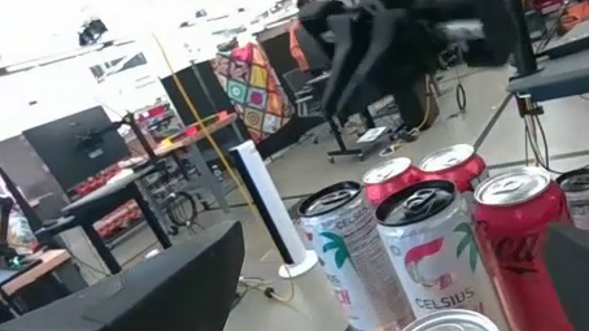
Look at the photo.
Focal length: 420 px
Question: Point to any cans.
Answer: (x=424, y=240)

